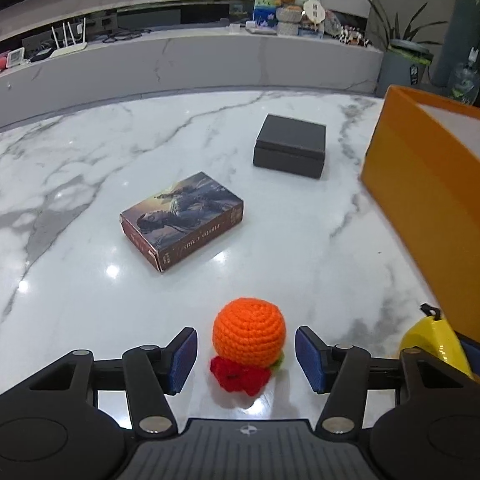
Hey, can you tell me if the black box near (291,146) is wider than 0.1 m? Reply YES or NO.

NO

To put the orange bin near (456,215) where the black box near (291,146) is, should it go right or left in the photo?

left

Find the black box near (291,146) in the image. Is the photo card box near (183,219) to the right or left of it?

left

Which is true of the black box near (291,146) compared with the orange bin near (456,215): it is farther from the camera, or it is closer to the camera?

farther

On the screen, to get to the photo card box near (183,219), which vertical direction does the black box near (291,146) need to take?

down

